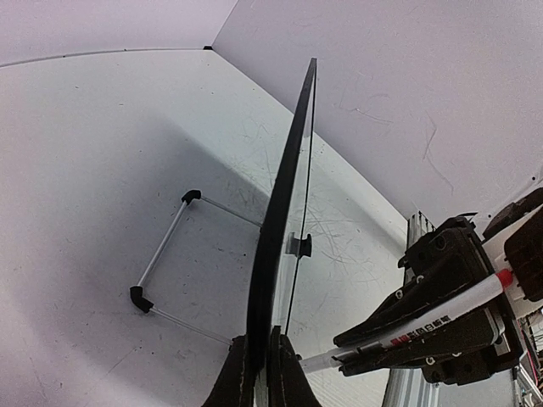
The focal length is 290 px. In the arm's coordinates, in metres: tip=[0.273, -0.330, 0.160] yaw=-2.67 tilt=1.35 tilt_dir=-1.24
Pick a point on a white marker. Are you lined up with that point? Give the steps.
White marker: at (493, 286)
Going straight down, the gripper lands at: (161, 395)
Error right in the image ≈ 0.094 m
Error up in the image ≈ 0.014 m
Image right, in the arm's axes = (cos(yaw), sin(yaw)) = (cos(-2.67), sin(-2.67)) = (-0.891, -0.454)
Image up, in the arm's axes = (-sin(yaw), cos(yaw)) = (0.454, -0.891)
Move = error right * image right + error up * image up = 0.094 * (-0.891, -0.454) + 0.014 * (0.454, -0.891) = (-0.077, -0.055) m
Target = tip + move = (0.273, -0.330) + (-0.077, -0.055) = (0.196, -0.385) m
Length of the move = sqrt((-0.077)^2 + (-0.055)^2) = 0.095 m
Lined up (within 0.02 m)? 0.095 >= 0.02, so no
